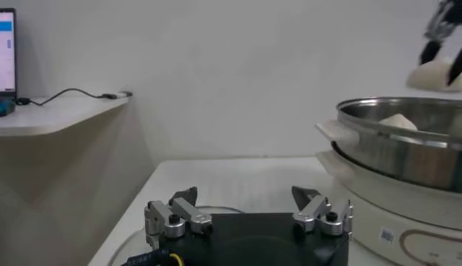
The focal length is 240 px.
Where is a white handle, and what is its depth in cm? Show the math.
Position in the image: (333, 129)
Edges: (318, 129), (357, 132)
Apparent span = sqrt((357 - 318)**2 + (132 - 129)**2) = 39 px
True span ~ 6.2 cm
Distance = focal length * true span / apparent span = 240 * 6.2 / 39 = 38.2 cm
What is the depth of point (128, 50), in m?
0.681
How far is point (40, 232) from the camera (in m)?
0.880
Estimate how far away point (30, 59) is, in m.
0.697
